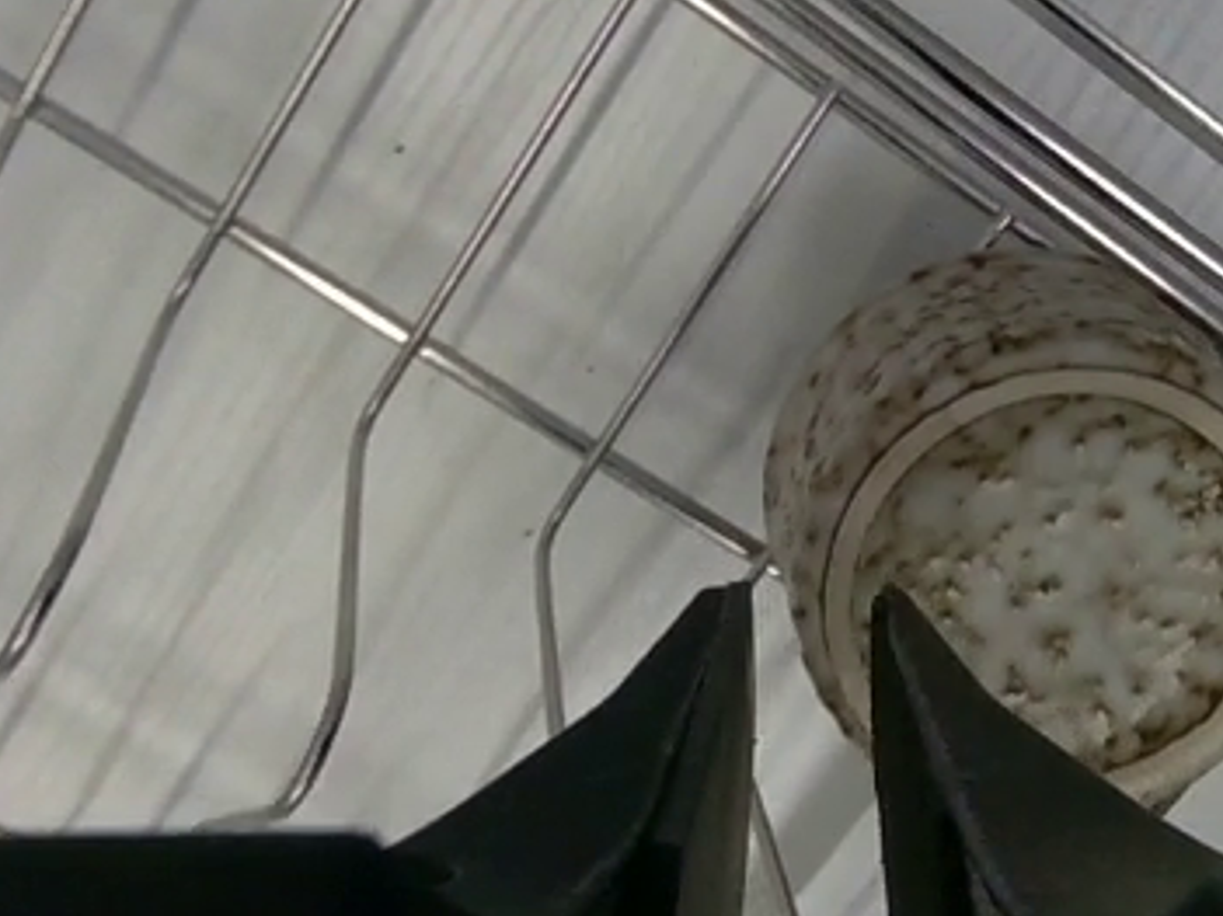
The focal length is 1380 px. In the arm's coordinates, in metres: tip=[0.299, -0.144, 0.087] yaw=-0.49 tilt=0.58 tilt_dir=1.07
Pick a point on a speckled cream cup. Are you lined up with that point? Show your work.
Speckled cream cup: pixel (1019, 444)
Spot straight below the gripper: (805, 529)
Gap right in the picture ≈ 0.025 m
Gap up in the picture ≈ 0.011 m
Picture right, in the arm's axes = (cos(yaw), sin(yaw)) = (cos(-0.49), sin(-0.49)) = (0.882, -0.471)
Picture up, in the arm's axes = (-sin(yaw), cos(yaw)) = (0.471, 0.882)
Move = gap right * picture right + gap up * picture up = 0.025 * (0.882, -0.471) + 0.011 * (0.471, 0.882) = (0.027, -0.002) m
Target = tip + move = (0.299, -0.144) + (0.027, -0.002) = (0.326, -0.146) m
Distance to move = sqrt(0.027^2 + (-0.002)^2) = 0.027 m
Lined up (within 0.02 m)? 0.027 >= 0.02, so no
